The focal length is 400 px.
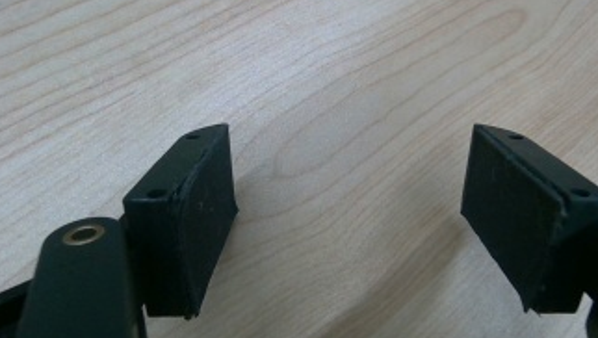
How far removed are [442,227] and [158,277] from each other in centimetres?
7.3

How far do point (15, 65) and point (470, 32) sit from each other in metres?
0.139

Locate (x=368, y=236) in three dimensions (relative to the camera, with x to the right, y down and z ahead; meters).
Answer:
(0.019, 0.018, 0.106)

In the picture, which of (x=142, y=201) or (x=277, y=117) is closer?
(x=142, y=201)

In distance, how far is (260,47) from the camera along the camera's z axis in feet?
0.412

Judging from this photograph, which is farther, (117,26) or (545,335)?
(117,26)

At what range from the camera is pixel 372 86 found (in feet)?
0.400

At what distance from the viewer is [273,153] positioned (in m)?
0.113

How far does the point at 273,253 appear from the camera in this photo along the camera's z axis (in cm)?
10.3

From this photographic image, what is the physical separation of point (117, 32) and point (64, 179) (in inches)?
1.87

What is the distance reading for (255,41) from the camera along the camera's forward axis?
126 mm

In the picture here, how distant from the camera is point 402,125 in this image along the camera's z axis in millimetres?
118

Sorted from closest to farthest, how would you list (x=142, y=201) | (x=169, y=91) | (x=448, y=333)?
(x=142, y=201) → (x=448, y=333) → (x=169, y=91)

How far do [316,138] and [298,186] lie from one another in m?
0.015

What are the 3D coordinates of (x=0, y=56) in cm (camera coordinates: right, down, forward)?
(-8.5, -3.2, 12.1)

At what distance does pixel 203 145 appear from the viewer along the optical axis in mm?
83

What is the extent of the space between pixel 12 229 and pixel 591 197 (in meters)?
0.125

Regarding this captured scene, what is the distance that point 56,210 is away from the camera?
10.5cm

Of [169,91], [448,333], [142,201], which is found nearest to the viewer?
[142,201]

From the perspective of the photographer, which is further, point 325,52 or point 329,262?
point 325,52

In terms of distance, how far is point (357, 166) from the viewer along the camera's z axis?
0.113 meters

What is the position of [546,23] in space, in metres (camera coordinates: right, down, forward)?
(0.087, -0.051, 0.134)
